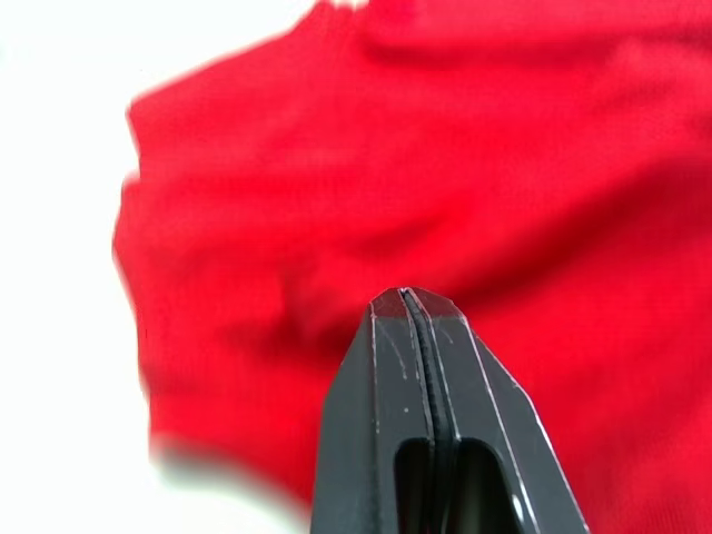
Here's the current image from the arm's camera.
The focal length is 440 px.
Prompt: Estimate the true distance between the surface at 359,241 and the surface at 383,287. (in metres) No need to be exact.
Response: The Euclidean distance from the surface at 359,241 to the surface at 383,287 measures 0.02 m.

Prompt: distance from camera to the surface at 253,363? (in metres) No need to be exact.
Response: In this image, the depth of the surface at 253,363 is roughly 0.11 m.

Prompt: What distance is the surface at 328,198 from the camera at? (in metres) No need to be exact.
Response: The surface at 328,198 sits 0.14 m from the camera.

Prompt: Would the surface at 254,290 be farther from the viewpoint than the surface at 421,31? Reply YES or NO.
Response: NO

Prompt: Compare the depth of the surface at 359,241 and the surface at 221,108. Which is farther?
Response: In this photo, of the surface at 359,241 and the surface at 221,108, the more distant one is the surface at 221,108.

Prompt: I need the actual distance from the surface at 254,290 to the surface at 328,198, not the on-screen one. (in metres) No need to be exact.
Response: Taking depth into account, the surface at 254,290 and the surface at 328,198 are 0.04 m apart.

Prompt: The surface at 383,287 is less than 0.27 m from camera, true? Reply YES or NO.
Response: YES

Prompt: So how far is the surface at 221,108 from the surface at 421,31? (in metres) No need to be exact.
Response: The direct distance between the surface at 221,108 and the surface at 421,31 works out to 0.09 m.

